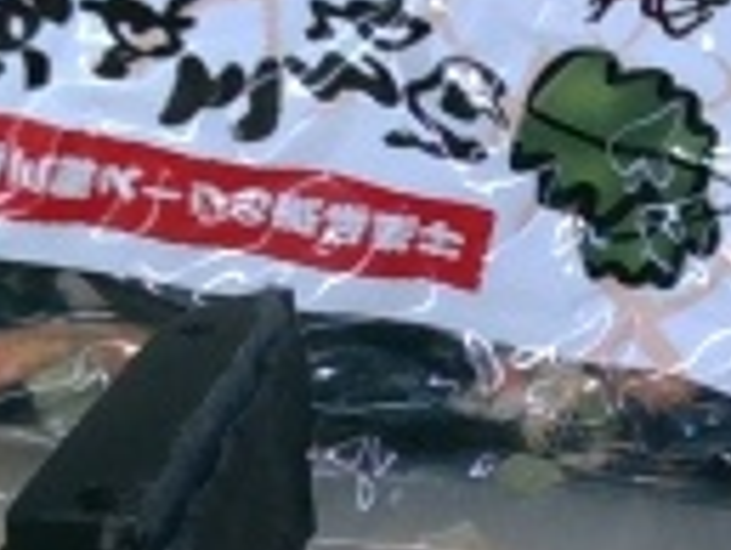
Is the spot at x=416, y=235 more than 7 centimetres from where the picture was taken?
yes
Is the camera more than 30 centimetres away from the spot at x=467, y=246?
no
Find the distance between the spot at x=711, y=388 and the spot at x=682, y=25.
~5.6 centimetres
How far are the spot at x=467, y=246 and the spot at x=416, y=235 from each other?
approx 0.6 centimetres
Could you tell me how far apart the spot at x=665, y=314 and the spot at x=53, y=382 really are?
Roughly 7.2 centimetres.
